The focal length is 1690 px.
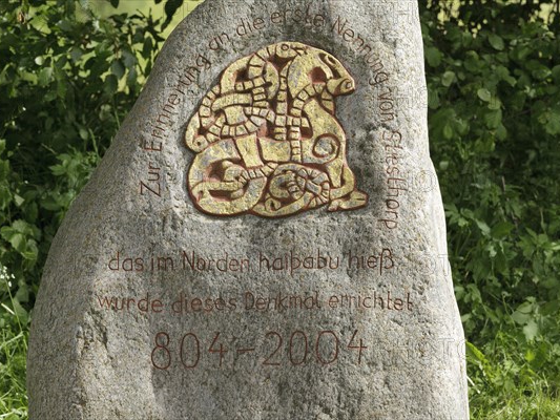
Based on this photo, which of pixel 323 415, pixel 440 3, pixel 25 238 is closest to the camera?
pixel 323 415

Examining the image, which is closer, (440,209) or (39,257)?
(440,209)

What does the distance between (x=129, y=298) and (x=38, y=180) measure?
262cm

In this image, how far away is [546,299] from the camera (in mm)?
7151

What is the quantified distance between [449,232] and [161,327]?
265cm

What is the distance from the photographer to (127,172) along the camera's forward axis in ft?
16.1

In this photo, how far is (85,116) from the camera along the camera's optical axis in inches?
296

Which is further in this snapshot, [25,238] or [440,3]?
[440,3]

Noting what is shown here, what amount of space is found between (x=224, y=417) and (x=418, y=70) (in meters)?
1.17

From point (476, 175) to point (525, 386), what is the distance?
127 centimetres

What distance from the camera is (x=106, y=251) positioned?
15.9 ft

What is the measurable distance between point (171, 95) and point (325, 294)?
741mm

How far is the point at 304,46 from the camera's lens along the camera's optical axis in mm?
4980

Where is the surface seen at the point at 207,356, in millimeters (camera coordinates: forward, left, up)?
(4852, 208, -421)

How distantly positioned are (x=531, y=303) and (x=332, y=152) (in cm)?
221

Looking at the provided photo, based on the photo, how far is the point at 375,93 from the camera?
4910 mm

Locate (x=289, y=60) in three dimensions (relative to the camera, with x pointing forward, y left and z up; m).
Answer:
(4.98, -0.03, 0.44)

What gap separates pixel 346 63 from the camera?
16.2 ft

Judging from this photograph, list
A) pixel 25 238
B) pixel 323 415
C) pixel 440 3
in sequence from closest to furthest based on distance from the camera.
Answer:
pixel 323 415 < pixel 25 238 < pixel 440 3

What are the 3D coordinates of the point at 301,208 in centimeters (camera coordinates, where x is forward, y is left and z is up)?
(488, -6, 0)

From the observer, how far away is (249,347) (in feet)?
15.9

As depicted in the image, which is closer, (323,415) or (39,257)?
(323,415)

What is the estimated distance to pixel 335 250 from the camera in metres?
4.85
